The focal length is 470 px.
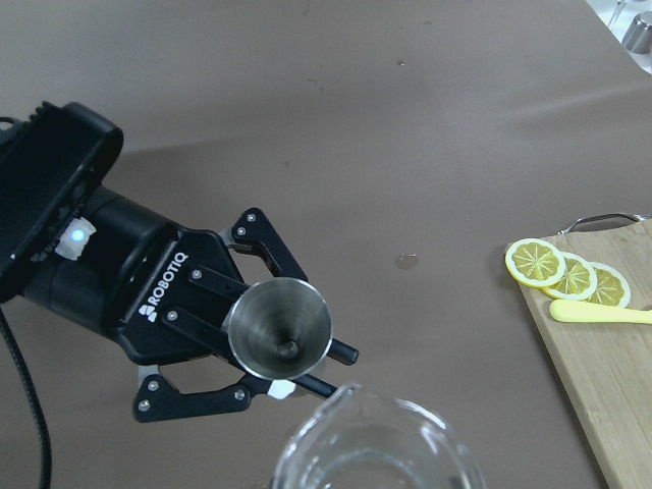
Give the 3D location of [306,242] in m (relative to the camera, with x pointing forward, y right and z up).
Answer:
(0.538, -0.024, 0.000)

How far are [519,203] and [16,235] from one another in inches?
20.44

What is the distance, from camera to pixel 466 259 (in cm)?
52.1

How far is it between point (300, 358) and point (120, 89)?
1.948 ft

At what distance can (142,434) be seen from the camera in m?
0.429

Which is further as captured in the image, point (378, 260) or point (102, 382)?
point (378, 260)

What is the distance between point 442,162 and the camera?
23.51 inches

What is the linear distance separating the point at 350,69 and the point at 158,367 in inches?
22.16

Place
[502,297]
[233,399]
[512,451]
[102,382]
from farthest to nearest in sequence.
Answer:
[502,297] > [102,382] > [512,451] > [233,399]

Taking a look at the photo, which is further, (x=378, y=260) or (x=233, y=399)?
(x=378, y=260)

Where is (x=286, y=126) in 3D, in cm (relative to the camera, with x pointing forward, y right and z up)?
(63.8, -5.5, 15.7)

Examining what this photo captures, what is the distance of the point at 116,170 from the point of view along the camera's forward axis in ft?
1.972

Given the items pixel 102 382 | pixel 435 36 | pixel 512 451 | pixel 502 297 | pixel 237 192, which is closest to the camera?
pixel 512 451

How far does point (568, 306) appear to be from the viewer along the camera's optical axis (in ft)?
1.501

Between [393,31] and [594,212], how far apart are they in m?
0.416

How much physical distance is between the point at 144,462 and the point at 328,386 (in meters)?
0.248

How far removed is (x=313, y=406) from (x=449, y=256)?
8.66 inches

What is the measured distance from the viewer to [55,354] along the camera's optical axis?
47.1cm

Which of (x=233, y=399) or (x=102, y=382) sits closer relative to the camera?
(x=233, y=399)

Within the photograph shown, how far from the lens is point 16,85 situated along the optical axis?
69.5 centimetres

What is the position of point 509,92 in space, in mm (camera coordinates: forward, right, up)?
(665, 258, 213)

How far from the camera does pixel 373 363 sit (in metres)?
0.461

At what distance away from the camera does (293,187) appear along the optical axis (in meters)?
0.581
